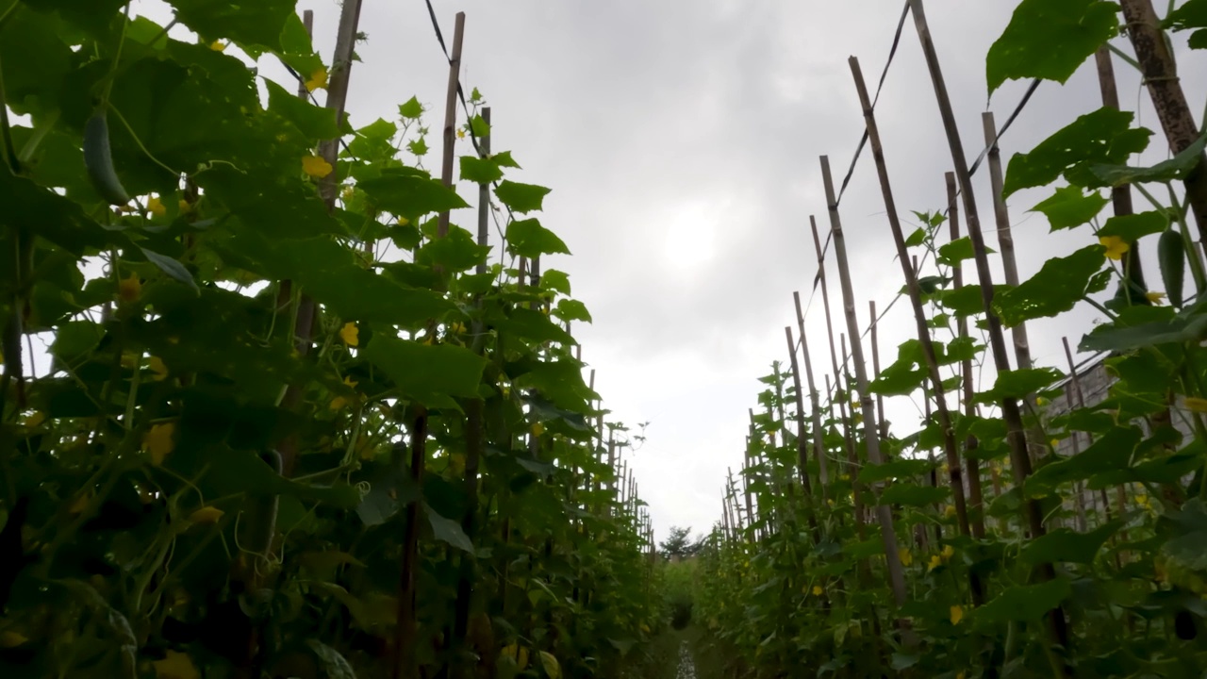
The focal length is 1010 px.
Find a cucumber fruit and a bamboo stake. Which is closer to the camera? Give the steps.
Cucumber fruit: pixel (102, 159), depth ≈ 131.3 cm
Bamboo stake: pixel (914, 304), depth ≈ 327.4 cm
Depths: 131.3 < 327.4
Closer to the camera: cucumber fruit
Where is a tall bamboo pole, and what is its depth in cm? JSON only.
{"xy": [868, 406], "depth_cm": 404.4}
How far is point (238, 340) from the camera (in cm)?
158.4
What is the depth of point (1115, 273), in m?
2.22
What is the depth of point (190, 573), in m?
1.85
